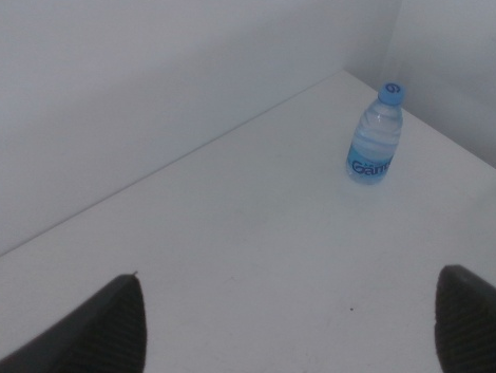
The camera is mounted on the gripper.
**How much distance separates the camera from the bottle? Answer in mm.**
roughly 648 millimetres

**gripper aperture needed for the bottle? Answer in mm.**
roughly 60 millimetres

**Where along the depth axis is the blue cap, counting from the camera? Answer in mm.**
roughly 634 millimetres

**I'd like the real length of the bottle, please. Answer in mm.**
roughly 156 millimetres

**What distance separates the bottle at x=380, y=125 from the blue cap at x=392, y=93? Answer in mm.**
roughly 44 millimetres

